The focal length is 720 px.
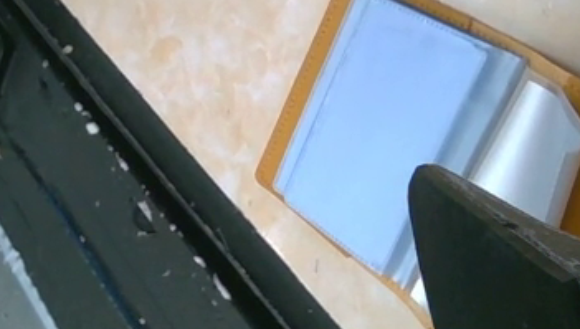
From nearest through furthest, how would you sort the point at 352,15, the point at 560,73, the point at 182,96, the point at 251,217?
1. the point at 560,73
2. the point at 352,15
3. the point at 251,217
4. the point at 182,96

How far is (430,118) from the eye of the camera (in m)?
0.262

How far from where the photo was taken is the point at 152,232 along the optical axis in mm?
374

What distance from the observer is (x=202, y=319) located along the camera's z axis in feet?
1.163

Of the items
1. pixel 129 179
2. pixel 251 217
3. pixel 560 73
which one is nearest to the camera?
pixel 560 73

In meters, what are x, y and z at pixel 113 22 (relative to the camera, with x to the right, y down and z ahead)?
(-0.099, -0.079, 0.386)

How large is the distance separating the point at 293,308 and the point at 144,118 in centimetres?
12.9

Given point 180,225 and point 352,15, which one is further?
point 180,225

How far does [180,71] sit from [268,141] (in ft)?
0.216

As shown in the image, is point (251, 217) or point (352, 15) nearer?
point (352, 15)

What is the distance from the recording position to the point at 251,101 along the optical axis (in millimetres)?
326

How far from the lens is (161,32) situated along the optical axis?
0.362 metres

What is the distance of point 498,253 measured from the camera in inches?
4.33

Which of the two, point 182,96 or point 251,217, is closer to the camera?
point 251,217

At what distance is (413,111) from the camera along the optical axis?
0.871 ft

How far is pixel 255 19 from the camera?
1.055 feet

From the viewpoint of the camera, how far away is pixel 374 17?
0.896 ft

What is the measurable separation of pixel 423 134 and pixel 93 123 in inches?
8.38

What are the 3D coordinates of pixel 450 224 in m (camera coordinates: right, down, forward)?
(0.028, 0.010, 0.131)

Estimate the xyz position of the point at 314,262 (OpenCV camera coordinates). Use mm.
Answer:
(9, 40, 310)

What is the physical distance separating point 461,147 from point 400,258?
48mm

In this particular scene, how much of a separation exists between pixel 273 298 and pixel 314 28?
12.3cm

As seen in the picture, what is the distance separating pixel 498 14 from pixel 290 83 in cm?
9.5
